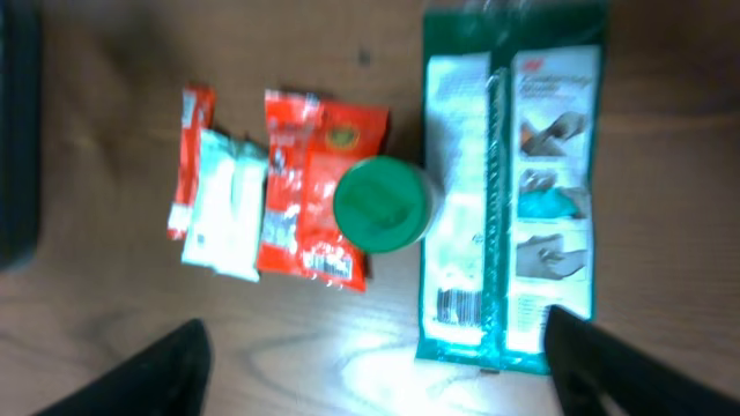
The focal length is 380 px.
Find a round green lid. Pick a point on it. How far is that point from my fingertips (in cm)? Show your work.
Where the fingertips would meet: at (365, 344), depth ≈ 9.5 cm
Round green lid: at (382, 198), depth ≈ 25.1 cm
Ahead = object depth − fingertip depth = 25.1 − 9.5 = 15.6 cm
Right of the fingertips ≈ 1.1 cm
Down from the fingertips ≈ -4.0 cm
Straight-line distance = √(ahead² + right² + down²) = √(15.6² + 1.1² + (-4.0)²) = 16.1 cm
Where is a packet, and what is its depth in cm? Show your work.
Location: (327, 133)
Edge pixels: (303, 277), (327, 100)
Span in the image = √((327 − 303)² + (277 − 100)²) = 179 px
Real span ≈ 16.1 cm
Distance = focal length × real span ÷ span in the image = 380 × 16.1 ÷ 179 = 34.2 cm
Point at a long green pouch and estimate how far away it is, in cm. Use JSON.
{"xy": [512, 56], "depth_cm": 29.8}
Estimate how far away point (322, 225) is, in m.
0.321
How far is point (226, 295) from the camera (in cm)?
38.3
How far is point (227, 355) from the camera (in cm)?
38.6
